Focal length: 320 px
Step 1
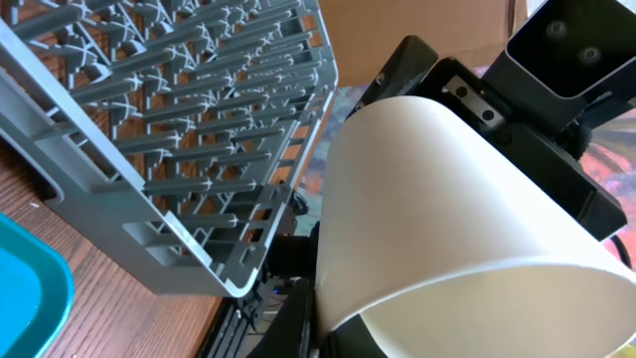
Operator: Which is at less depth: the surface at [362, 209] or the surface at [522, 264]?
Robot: the surface at [522, 264]
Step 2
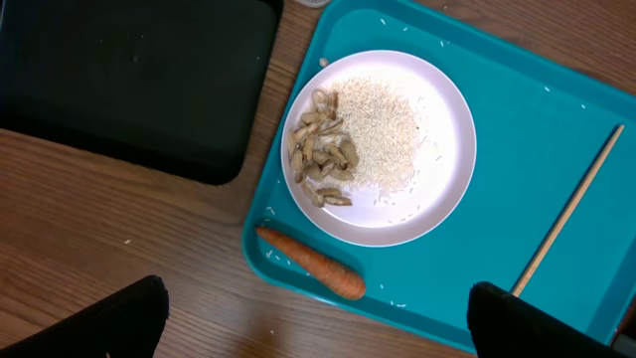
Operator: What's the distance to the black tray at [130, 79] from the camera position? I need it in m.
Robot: about 0.311 m
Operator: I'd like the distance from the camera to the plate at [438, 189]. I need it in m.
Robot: about 0.329 m
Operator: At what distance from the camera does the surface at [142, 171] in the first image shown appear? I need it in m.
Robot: about 0.333 m
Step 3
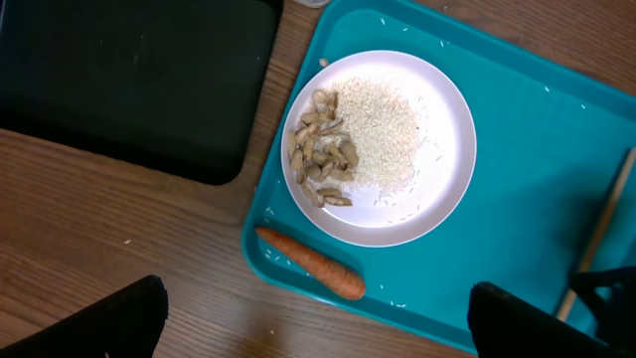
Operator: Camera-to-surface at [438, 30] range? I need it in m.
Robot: about 0.308 m
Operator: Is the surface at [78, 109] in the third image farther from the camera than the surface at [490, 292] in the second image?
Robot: yes
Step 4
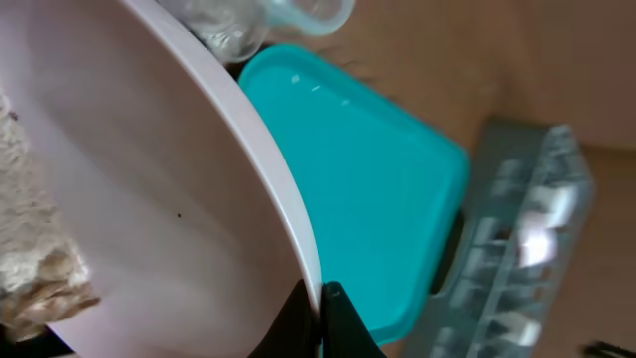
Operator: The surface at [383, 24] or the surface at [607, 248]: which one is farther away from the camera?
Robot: the surface at [607, 248]
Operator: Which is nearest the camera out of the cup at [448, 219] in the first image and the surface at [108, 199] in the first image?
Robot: the cup at [448, 219] in the first image
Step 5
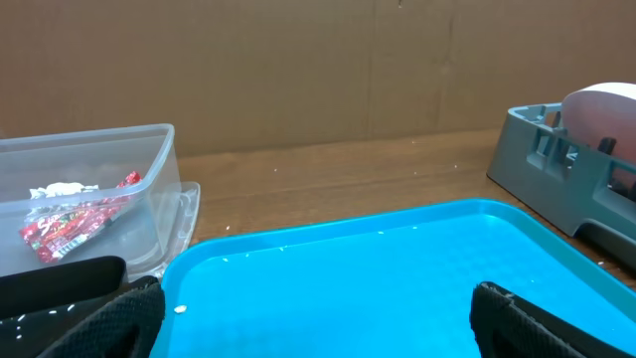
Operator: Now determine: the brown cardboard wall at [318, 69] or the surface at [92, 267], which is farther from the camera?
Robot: the brown cardboard wall at [318, 69]
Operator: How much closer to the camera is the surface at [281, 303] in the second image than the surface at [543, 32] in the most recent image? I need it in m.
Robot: 0.245 m
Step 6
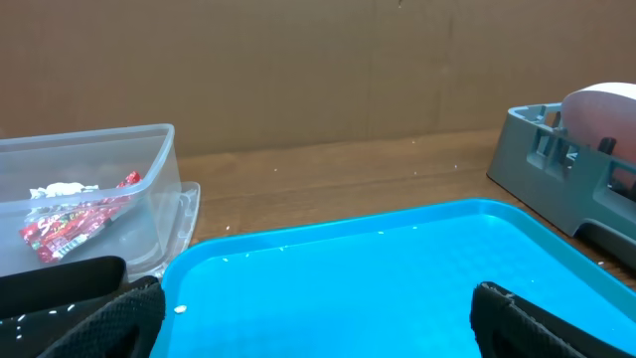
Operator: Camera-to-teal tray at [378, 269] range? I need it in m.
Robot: about 0.334 m
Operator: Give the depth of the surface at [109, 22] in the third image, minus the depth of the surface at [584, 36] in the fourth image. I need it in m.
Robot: -0.230 m
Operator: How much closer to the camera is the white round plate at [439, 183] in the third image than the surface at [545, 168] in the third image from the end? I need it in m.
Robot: 0.146 m
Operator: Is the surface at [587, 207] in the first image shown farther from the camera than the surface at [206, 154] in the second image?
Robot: no
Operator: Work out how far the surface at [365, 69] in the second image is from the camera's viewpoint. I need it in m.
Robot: about 0.309 m
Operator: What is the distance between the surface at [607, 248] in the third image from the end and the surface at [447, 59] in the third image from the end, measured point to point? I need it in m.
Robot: about 0.892 m
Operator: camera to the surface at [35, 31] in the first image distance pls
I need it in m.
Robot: about 0.220 m
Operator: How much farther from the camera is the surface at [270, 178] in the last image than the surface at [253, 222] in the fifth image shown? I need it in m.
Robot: 0.102 m
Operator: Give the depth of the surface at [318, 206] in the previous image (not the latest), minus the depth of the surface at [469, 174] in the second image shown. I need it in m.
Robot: 0.130 m
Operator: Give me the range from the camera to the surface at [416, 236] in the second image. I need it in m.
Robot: about 0.325 m
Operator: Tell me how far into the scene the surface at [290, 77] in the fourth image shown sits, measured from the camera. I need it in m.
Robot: about 0.264 m
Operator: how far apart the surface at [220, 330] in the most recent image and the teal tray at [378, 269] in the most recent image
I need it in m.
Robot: about 0.161 m
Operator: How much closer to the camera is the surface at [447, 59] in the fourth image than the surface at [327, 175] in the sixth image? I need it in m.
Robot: 0.104 m
